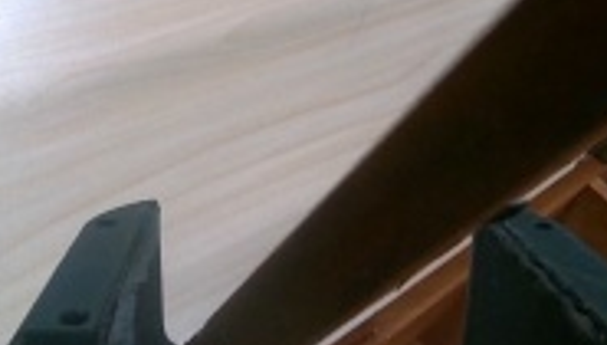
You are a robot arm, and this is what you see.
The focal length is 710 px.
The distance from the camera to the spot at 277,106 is 30.4 centimetres.
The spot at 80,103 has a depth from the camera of 26.7 centimetres.
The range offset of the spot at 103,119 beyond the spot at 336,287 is 20.0 centimetres.
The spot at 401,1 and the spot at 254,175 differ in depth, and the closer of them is the spot at 254,175.
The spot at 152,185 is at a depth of 25.3 centimetres.
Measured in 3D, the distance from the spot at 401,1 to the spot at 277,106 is 13.0 centimetres.
